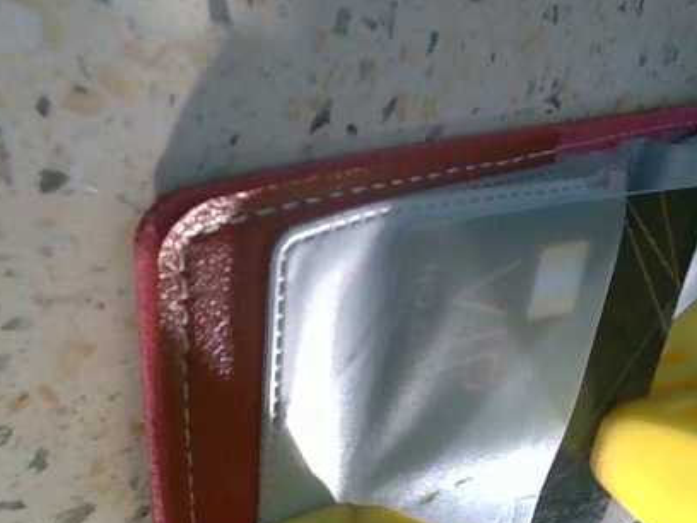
Which of the surface at 417,88 and the surface at 509,496 is the camera farther from?
a) the surface at 417,88 b) the surface at 509,496
=> b
Is the surface at 643,144 farther from the camera than the surface at 91,405, or is it the other way around?
a) the surface at 91,405 b) the surface at 643,144
=> b
The surface at 620,467 farther than the surface at 188,317 by?
a) 0.007 m b) 0.051 m c) 0.026 m d) 0.013 m
=> b
From where this photo was taken, how far away is the surface at 369,318?
a) 0.113 m b) 0.074 m
=> b
Measure the surface at 620,467 to the surface at 417,88, straight line.
a) 0.198 m b) 0.318 m c) 0.076 m d) 0.123 m
=> c
Estimate the real-world distance between the surface at 643,144 and the surface at 91,405.
a) 0.388 m b) 0.084 m c) 0.181 m
=> b
